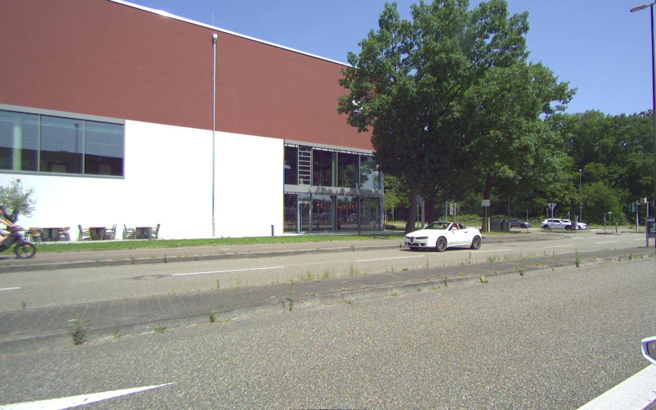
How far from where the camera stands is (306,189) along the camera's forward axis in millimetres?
27612

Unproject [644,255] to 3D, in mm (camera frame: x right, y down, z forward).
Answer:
(10590, 1542, 11345)

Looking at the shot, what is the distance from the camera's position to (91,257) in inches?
429

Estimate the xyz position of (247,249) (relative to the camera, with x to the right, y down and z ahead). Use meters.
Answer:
(-3.37, 1.62, 13.65)

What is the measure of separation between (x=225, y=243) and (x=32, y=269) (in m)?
6.97

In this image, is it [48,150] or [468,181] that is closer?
[48,150]

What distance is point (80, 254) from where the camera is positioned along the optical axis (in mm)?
11501

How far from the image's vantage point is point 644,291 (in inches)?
247

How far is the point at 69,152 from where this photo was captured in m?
30.9

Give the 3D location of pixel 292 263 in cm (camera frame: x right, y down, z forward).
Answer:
(-116, 165, 1032)

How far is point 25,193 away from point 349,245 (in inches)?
604

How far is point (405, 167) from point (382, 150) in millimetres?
1991

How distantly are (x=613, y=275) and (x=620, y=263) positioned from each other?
240 cm

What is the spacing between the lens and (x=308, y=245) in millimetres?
15475

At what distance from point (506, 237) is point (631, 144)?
70.3m

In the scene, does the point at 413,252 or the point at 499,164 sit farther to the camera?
the point at 499,164

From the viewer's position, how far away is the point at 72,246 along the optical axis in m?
13.1

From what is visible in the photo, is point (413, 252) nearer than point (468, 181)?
Yes

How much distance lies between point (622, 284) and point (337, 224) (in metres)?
29.0

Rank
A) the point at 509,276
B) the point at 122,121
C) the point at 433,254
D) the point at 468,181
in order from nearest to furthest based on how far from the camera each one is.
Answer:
the point at 509,276 < the point at 433,254 < the point at 122,121 < the point at 468,181

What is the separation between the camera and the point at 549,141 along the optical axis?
34495 millimetres

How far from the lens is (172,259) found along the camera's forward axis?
11.9 m

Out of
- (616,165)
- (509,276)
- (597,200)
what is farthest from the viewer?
(616,165)
